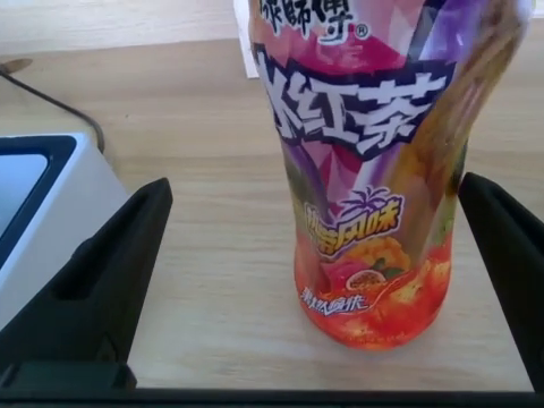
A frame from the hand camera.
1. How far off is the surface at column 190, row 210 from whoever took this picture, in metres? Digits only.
0.211
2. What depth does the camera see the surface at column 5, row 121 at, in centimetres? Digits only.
35.1
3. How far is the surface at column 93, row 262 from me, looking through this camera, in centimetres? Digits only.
8.7
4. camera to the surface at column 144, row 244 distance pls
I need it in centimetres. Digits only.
9.9
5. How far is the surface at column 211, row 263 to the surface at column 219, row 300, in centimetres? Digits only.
2.1
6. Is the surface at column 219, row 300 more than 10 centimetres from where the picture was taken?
Yep
